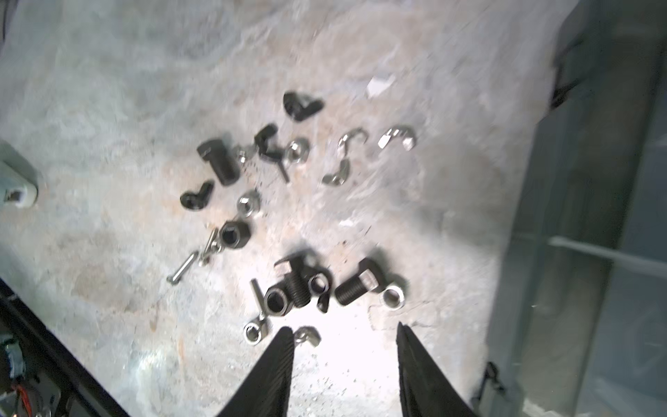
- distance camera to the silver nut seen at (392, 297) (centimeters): 19.1
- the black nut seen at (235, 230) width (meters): 0.031
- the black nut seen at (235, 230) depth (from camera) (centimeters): 22.2
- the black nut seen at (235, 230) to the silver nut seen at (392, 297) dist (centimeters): 15.3
